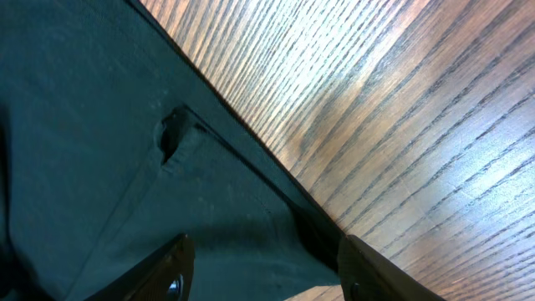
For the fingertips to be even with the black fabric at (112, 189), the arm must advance 12.2cm.
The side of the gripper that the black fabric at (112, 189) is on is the left.
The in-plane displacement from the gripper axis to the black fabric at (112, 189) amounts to 13.1cm left and 5.5cm down.
